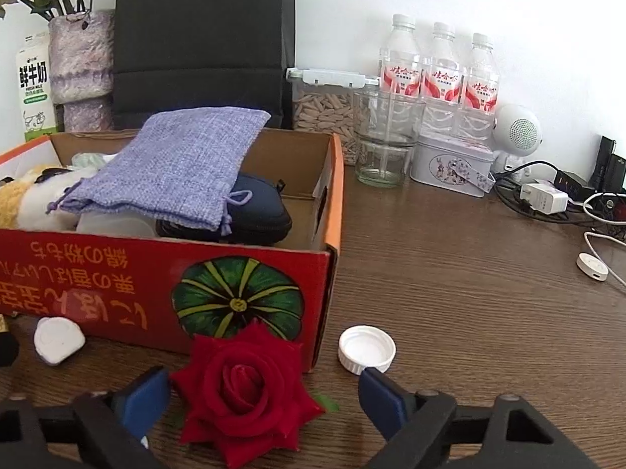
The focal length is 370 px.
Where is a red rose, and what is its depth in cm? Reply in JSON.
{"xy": [249, 403], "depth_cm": 13.4}
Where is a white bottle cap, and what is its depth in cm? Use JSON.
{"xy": [364, 346], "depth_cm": 19.0}
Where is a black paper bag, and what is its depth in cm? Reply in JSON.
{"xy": [205, 15], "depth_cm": 39.4}
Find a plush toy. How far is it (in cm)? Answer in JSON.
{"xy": [20, 203], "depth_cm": 24.8}
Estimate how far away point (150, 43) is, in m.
0.43
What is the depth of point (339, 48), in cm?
48.2
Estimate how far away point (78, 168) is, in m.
0.28
